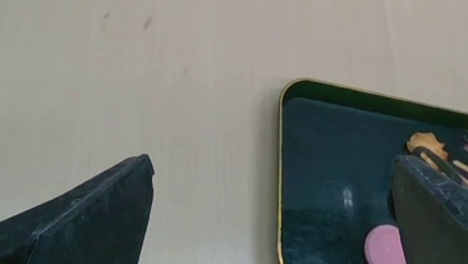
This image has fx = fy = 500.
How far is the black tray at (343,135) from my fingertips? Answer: My estimate: 31.4 centimeters.
